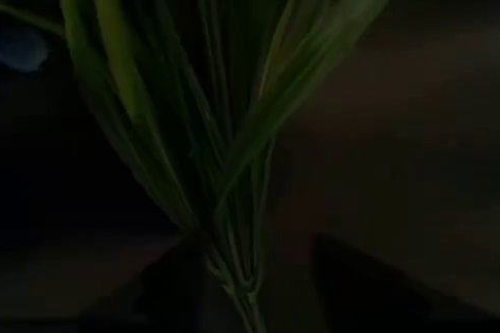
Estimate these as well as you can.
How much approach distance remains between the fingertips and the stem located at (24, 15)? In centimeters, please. Something like 0.6 centimeters.
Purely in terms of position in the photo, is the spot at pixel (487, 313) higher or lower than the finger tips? In the photo, the spot at pixel (487, 313) appears lower than the finger tips.
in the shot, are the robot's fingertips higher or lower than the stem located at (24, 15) In the shot, the robot's fingertips appear lower than the stem located at (24, 15).
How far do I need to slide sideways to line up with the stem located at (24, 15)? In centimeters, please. Approximately 6.7 centimeters to the left.
